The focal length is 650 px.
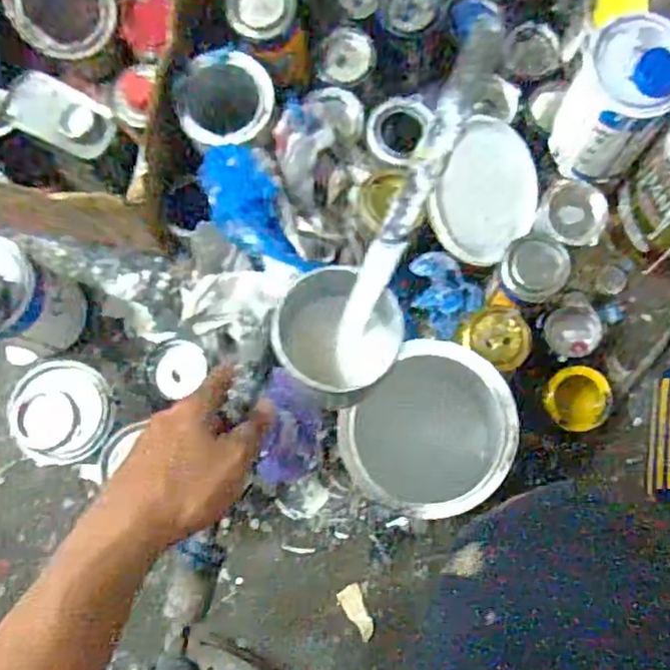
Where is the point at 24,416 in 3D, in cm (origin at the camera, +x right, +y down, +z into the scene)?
(-31.2, 8.9, 68.8)

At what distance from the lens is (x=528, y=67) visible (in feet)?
2.617

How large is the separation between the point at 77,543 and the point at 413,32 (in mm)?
694

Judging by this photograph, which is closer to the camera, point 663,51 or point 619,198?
point 663,51

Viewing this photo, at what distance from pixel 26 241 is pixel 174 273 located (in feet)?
0.571

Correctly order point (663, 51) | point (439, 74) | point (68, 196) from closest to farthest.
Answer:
point (663, 51)
point (68, 196)
point (439, 74)

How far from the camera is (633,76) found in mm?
637

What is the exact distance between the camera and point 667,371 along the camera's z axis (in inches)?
29.73

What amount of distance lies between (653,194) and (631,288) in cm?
12.5

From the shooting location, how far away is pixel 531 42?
2.629 ft

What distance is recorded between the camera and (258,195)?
2.332ft

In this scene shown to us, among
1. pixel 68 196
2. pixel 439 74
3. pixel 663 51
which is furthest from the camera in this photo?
pixel 439 74

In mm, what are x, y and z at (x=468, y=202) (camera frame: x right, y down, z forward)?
(148, -137, 723)

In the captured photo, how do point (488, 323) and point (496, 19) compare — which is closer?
point (488, 323)

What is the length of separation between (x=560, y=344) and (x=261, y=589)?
45.3 centimetres

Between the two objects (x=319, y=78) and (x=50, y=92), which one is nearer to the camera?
(x=50, y=92)

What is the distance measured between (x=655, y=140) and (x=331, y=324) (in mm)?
446

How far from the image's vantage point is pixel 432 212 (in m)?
0.699

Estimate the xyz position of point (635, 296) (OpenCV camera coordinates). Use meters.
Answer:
(0.370, -0.043, 0.773)

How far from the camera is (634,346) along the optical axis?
769mm

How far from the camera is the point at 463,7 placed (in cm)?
80.5

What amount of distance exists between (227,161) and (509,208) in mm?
310

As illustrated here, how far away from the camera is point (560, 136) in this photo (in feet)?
2.463
